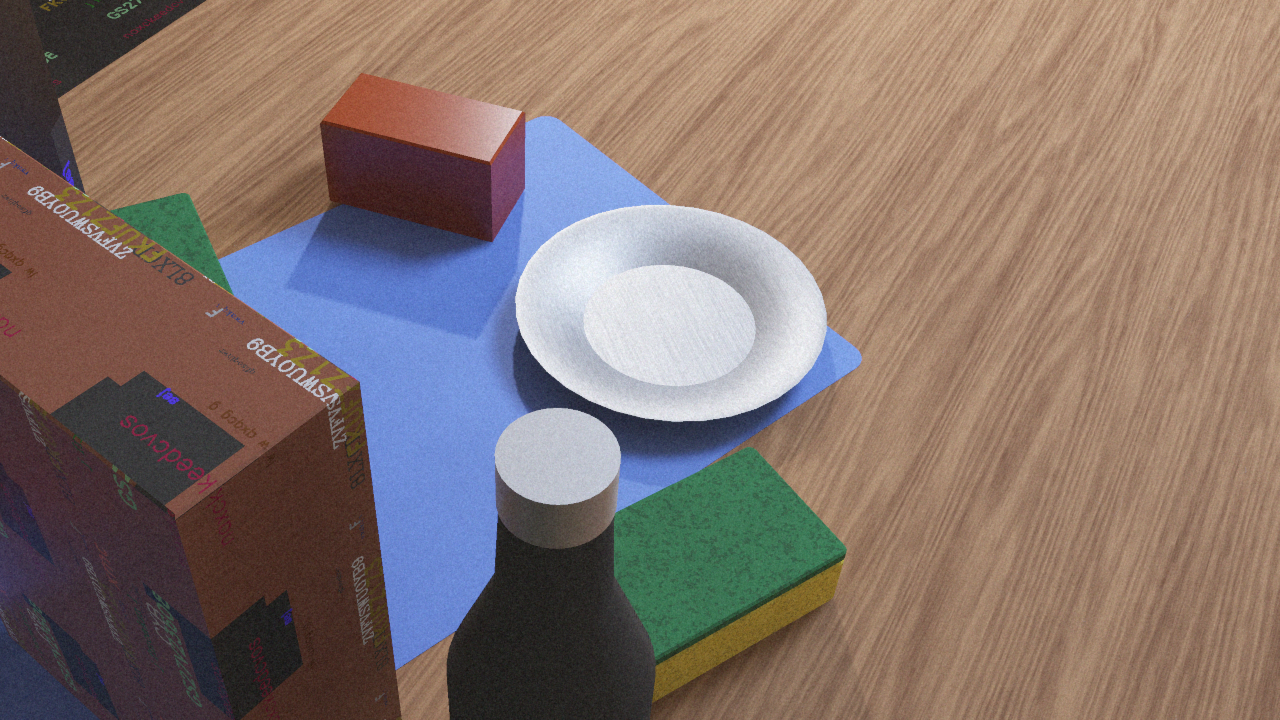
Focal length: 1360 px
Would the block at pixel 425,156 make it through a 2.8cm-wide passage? no
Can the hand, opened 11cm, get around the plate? no
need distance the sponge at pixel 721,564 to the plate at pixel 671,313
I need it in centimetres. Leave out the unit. 17.9
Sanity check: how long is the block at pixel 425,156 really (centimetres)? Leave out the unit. 10.9
